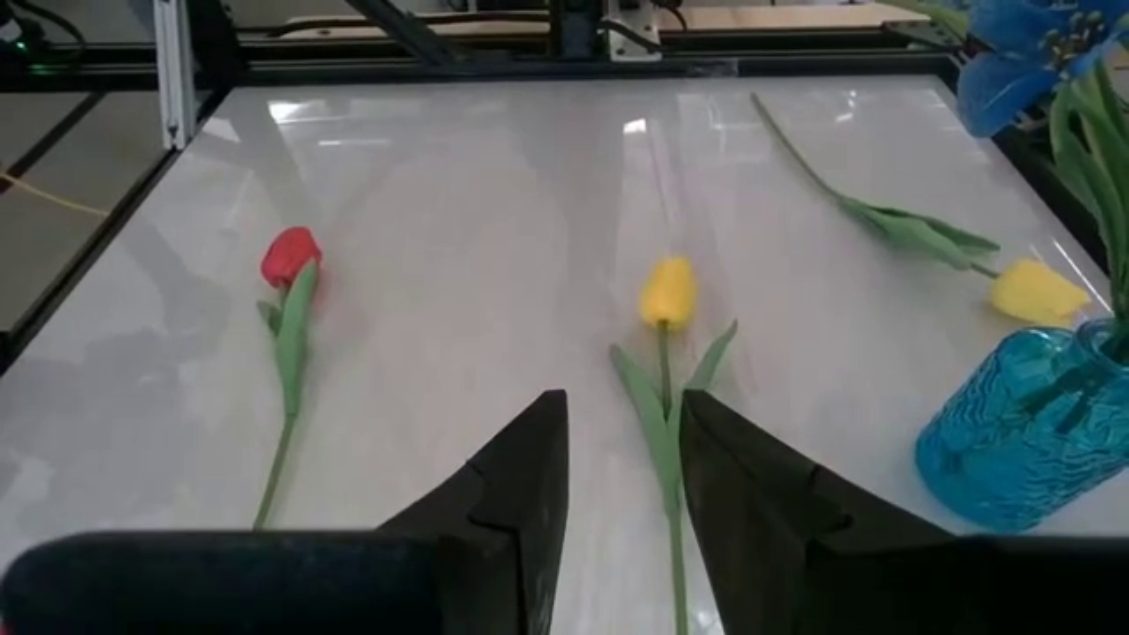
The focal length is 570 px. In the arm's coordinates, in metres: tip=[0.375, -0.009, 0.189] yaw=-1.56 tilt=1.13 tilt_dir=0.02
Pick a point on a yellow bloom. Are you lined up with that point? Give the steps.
Yellow bloom: at (1036, 297)
Where the gripper would land if it went straight down: below the picture
Offset right in the picture ≈ 0.264 m
Offset up in the picture ≈ 0.182 m
Picture right, in the arm's axes = (cos(yaw), sin(yaw)) = (cos(-1.56), sin(-1.56)) = (0.011, -1.000)
Picture up, in the arm's axes = (-sin(yaw), cos(yaw)) = (1.000, 0.011)
Move = offset right · picture right + offset up · picture up = 0.264 · (0.011, -1.000) + 0.182 · (1.000, 0.011) = (0.185, -0.262) m
Goal = tip + move = (0.375, -0.009) + (0.185, -0.262) = (0.560, -0.271) m
Length of the move = √(0.185² + (-0.262)²) = 0.321 m
Lined up (within 0.02 m)? 0.321 ≥ 0.02, so no
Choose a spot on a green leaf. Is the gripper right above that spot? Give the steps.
Green leaf: at (708, 371)
Where the gripper would land if it went straight down: below the picture
Offset right in the picture ≈ 0.062 m
Offset up in the picture ≈ 0.142 m
Picture right, in the arm's axes = (cos(yaw), sin(yaw)) = (cos(-1.56), sin(-1.56)) = (0.011, -1.000)
Picture up, in the arm's axes = (-sin(yaw), cos(yaw)) = (1.000, 0.011)
Move = offset right · picture right + offset up · picture up = 0.062 · (0.011, -1.000) + 0.142 · (1.000, 0.011) = (0.143, -0.060) m
Goal = tip + move = (0.375, -0.009) + (0.143, -0.060) = (0.518, -0.069) m
Length of the move = √(0.143² + (-0.060)²) = 0.155 m
Lined up (within 0.02 m)? 0.155 ≥ 0.02, so no
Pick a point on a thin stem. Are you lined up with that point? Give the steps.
Thin stem: at (291, 417)
Where the gripper would land if it went straight down: below the picture
Offset right in the picture ≈ -0.179 m
Offset up in the picture ≈ 0.125 m
Picture right, in the arm's axes = (cos(yaw), sin(yaw)) = (cos(-1.56), sin(-1.56)) = (0.011, -1.000)
Picture up, in the arm's axes = (-sin(yaw), cos(yaw)) = (1.000, 0.011)
Move = offset right · picture right + offset up · picture up = -0.179 · (0.011, -1.000) + 0.125 · (1.000, 0.011) = (0.123, 0.180) m
Goal = tip + move = (0.375, -0.009) + (0.123, 0.180) = (0.498, 0.171) m
Length of the move = √(0.123² + 0.180²) = 0.218 m
Lined up (within 0.02 m)? 0.218 ≥ 0.02, so no
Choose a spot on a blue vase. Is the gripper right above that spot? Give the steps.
Blue vase: at (1025, 440)
Where the gripper would land if it went straight down: below the picture
Offset right in the picture ≈ 0.178 m
Offset up in the picture ≈ 0.067 m
Picture right, in the arm's axes = (cos(yaw), sin(yaw)) = (cos(-1.56), sin(-1.56)) = (0.011, -1.000)
Picture up, in the arm's axes = (-sin(yaw), cos(yaw)) = (1.000, 0.011)
Move = offset right · picture right + offset up · picture up = 0.178 · (0.011, -1.000) + 0.067 · (1.000, 0.011) = (0.069, -0.177) m
Goal = tip + move = (0.375, -0.009) + (0.069, -0.177) = (0.444, -0.186) m
Length of the move = √(0.069² + (-0.177)²) = 0.190 m
Lined up (within 0.02 m)? 0.190 ≥ 0.02, so no
